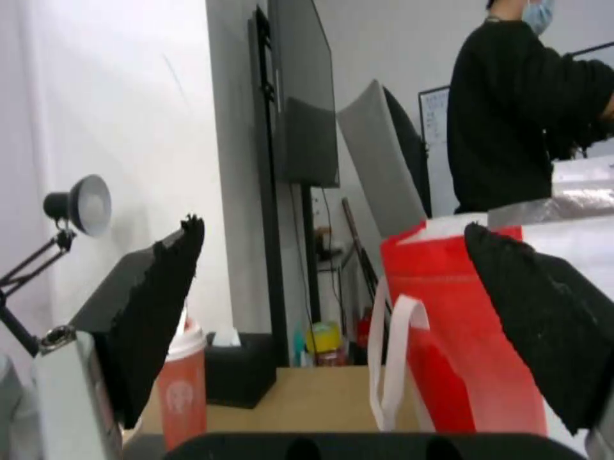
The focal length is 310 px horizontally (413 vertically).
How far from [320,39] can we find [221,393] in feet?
3.86

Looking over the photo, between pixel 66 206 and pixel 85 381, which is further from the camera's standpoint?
pixel 66 206

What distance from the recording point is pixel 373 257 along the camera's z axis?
299.8 cm

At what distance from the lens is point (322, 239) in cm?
221.2

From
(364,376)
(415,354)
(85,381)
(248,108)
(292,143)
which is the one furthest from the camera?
(248,108)

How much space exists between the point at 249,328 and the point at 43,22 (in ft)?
3.39

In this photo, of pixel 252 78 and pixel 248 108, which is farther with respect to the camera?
pixel 248 108

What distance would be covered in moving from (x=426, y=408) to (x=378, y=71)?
9.561 ft

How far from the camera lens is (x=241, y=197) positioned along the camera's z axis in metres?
1.01

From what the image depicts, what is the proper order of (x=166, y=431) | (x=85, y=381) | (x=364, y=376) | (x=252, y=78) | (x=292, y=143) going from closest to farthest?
(x=85, y=381), (x=166, y=431), (x=364, y=376), (x=292, y=143), (x=252, y=78)

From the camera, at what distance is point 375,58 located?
2.90 m

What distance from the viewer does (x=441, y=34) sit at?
2.72m

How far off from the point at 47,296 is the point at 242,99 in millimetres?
857

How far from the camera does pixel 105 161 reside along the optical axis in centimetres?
101.4

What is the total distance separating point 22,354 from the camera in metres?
1.03

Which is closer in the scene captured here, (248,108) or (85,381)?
(85,381)

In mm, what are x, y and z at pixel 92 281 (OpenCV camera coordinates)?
(-728, 134, 1043)

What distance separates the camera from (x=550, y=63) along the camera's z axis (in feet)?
2.89

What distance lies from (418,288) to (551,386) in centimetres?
21.5

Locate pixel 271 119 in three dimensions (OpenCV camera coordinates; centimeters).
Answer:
(-12.2, -27.9, 105.3)

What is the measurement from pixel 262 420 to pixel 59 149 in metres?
1.00

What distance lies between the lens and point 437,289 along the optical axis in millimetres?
281

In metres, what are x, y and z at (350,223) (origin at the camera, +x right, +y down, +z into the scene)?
(0.407, -0.039, 2.925)
